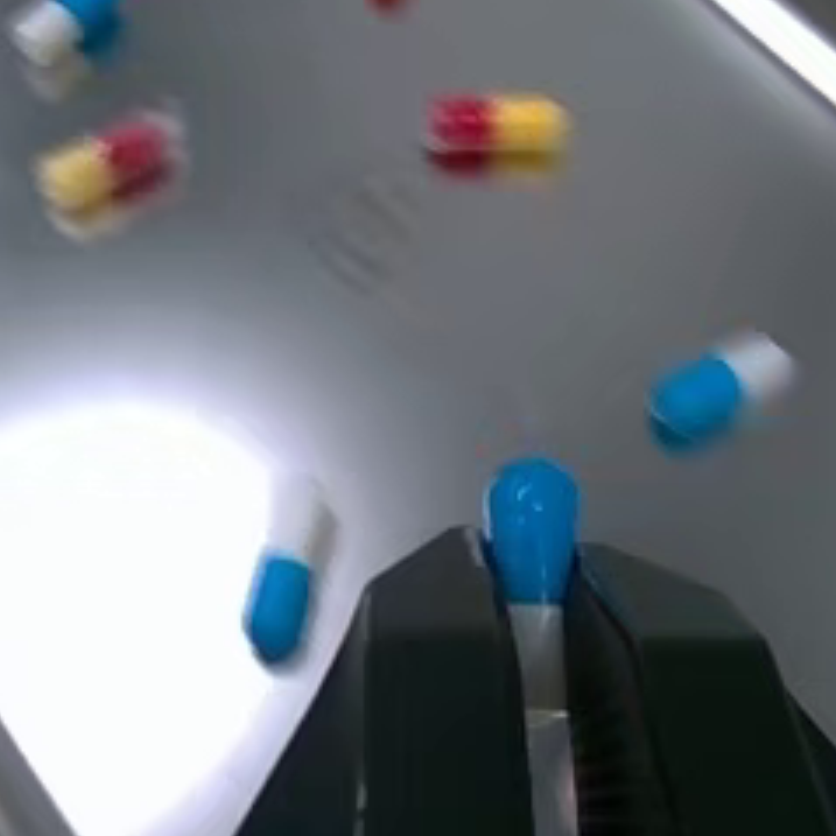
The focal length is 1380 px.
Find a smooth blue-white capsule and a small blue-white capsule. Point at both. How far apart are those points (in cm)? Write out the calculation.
Smooth blue-white capsule: at (64, 26), depth ≈ 22.5 cm
Small blue-white capsule: at (743, 376), depth ≈ 20.0 cm
Offset in the image plane ≈ 12.1 cm
Depth offset = 22.5 − 20.0 = 2.5 cm
Total distance = √(offset in the image plane² + depth offset²) = √(12.1² + 2.5²) = 12.4 cm
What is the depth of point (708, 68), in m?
0.228
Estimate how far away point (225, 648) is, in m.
0.180
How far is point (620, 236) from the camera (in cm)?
21.2
